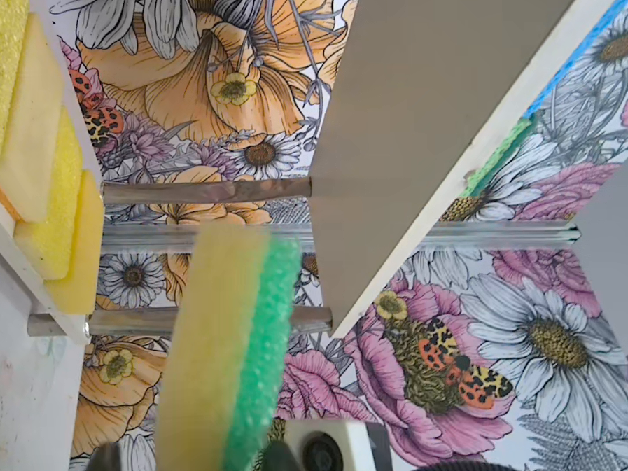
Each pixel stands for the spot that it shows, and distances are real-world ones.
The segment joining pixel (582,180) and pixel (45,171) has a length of 38.2 inches.
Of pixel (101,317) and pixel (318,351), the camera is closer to pixel (101,317).
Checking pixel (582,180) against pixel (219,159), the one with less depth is pixel (219,159).
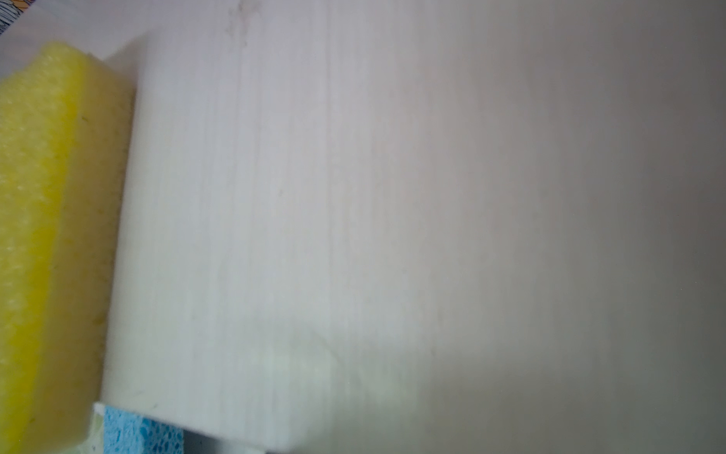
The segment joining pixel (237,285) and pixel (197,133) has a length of 2.0 inches.
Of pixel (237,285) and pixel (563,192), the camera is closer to pixel (563,192).
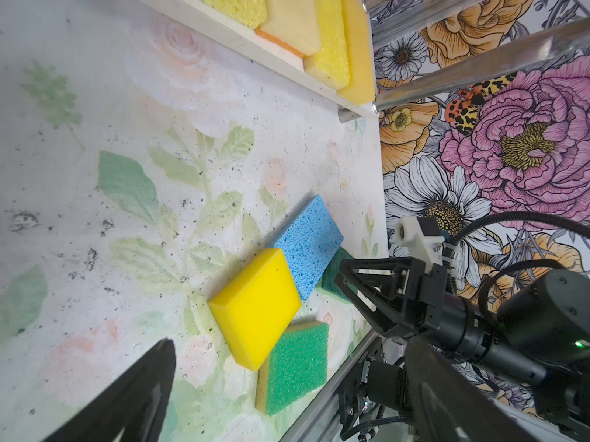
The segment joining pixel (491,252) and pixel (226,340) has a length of 26.2 inches.
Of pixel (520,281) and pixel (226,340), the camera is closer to pixel (226,340).
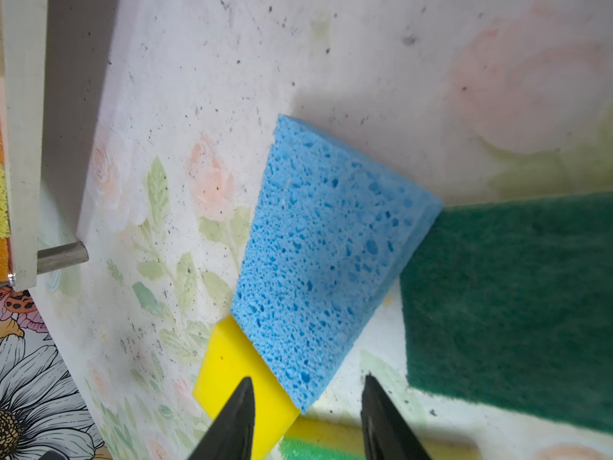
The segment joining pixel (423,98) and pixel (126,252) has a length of 11.2 inches.
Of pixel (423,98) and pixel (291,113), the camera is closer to pixel (423,98).
